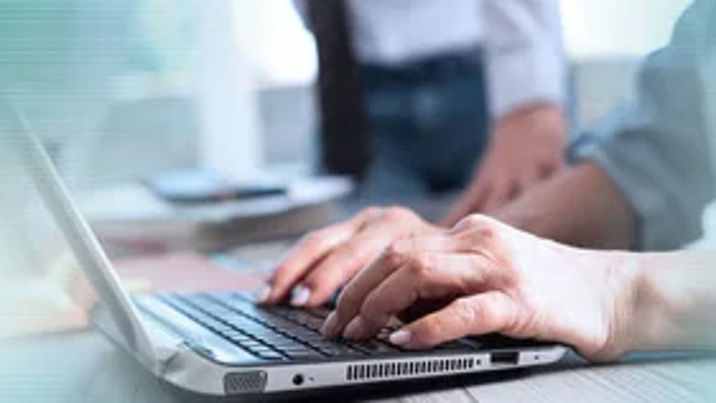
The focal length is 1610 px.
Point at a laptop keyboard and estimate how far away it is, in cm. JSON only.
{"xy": [276, 327], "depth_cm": 93.7}
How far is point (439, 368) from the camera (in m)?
0.836
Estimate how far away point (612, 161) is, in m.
1.280
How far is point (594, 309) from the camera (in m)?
0.889
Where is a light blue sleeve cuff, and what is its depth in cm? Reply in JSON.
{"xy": [643, 192], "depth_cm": 124.9}
